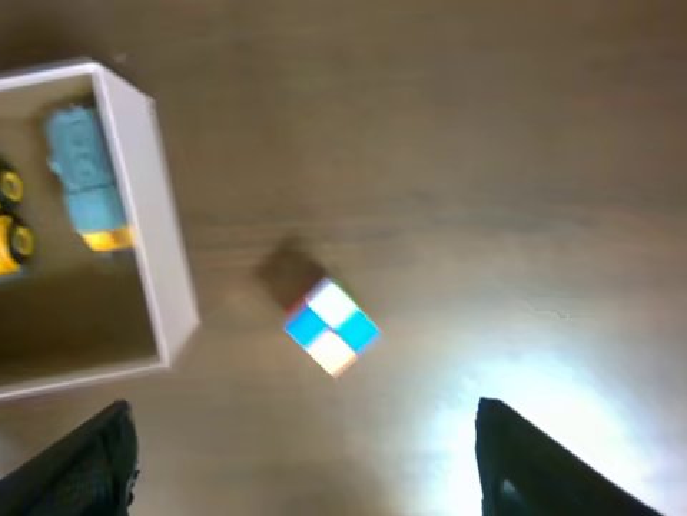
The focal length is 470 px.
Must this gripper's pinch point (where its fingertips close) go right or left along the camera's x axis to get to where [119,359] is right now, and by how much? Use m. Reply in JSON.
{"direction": "left", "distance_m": 0.142}

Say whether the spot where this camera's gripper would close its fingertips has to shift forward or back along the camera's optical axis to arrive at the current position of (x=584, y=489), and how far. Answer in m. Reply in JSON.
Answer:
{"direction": "back", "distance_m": 0.030}

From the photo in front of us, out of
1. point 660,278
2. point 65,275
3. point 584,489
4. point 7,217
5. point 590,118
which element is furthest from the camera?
point 660,278

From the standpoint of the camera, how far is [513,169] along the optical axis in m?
0.391

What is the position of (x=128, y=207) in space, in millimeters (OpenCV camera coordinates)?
(-128, -30, 263)

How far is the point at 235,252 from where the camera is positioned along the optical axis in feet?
1.230

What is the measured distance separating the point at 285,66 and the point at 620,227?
30.4cm

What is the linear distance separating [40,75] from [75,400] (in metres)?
0.269

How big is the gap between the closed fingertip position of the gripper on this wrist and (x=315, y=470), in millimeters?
350

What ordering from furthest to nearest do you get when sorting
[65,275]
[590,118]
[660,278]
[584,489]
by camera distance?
1. [660,278]
2. [590,118]
3. [65,275]
4. [584,489]

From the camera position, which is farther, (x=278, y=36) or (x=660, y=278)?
(x=660, y=278)

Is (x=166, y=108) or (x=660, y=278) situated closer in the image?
(x=166, y=108)

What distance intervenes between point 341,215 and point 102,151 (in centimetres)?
18.4

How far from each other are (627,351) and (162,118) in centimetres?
43.6

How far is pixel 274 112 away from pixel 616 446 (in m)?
0.414

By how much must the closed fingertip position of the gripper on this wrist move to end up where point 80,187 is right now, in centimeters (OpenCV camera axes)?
(-16.3, -8.1, 19.4)

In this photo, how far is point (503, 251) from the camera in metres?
0.400

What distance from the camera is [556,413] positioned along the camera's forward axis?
1.395 ft

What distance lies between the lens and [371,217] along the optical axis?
384mm

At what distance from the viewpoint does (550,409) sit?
0.424 m

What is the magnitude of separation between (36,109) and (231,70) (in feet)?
0.475

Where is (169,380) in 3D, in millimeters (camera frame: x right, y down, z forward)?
(-149, 105, 383)

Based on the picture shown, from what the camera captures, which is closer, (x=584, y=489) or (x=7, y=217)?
(x=584, y=489)

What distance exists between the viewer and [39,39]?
33.6cm

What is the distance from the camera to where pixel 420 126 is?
379 mm

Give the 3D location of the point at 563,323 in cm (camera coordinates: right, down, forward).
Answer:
(18.4, 5.5, 41.4)

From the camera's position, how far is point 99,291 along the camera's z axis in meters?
0.364
